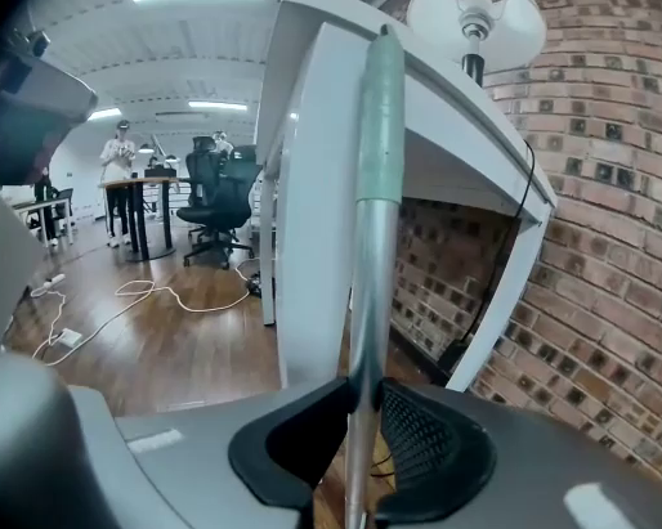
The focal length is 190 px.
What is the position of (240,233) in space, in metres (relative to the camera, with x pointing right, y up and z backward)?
(-1.307, 0.452, -2.733)

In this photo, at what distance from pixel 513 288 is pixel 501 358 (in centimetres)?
25.2

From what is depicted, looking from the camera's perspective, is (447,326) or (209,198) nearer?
(447,326)

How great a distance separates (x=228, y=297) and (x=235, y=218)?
85.5cm

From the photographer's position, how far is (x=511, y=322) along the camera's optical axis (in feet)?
1.298

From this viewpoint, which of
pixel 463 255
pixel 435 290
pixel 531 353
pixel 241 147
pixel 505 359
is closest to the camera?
pixel 531 353

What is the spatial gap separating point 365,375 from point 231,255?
2106 mm

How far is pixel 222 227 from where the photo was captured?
170.1cm

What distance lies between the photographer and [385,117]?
8.5cm

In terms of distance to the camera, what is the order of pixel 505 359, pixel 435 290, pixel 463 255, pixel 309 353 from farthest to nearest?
pixel 435 290
pixel 463 255
pixel 505 359
pixel 309 353

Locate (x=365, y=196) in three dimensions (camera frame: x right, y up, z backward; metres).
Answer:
(0.015, 0.032, -0.088)

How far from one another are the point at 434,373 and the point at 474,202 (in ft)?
2.156

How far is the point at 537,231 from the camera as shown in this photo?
28.9 centimetres

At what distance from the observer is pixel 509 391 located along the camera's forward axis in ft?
1.197

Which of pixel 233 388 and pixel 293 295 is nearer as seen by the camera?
pixel 293 295

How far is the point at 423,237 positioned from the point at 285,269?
2.378 ft

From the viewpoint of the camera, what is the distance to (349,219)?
0.440ft

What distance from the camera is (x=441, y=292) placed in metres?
0.644

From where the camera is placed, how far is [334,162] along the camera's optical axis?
12.5 centimetres

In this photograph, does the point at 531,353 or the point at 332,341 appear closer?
the point at 332,341

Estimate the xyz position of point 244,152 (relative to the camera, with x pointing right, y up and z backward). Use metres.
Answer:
(-0.904, 1.137, -1.819)

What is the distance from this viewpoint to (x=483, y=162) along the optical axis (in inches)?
6.03

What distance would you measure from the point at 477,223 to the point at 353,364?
642 mm
